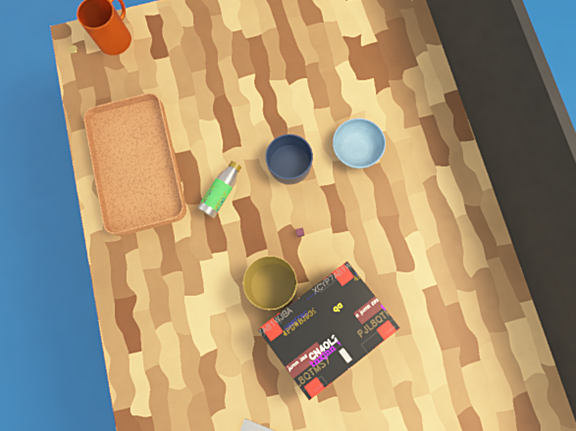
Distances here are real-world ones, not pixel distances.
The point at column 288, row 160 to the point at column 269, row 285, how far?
31.1 cm
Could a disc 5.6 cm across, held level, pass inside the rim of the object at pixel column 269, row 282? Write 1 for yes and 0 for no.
1
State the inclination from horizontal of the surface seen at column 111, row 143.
0°
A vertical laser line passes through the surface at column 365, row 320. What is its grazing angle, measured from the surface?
90°
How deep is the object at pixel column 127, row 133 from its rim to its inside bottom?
2.8 cm
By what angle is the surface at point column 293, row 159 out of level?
0°
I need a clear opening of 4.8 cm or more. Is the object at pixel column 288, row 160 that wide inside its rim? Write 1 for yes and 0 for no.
1
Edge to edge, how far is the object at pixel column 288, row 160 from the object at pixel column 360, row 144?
5.2 cm
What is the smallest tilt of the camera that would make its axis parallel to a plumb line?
13°
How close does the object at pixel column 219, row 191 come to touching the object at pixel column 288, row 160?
6.2 cm
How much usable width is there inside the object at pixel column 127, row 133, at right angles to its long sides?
18.7 cm
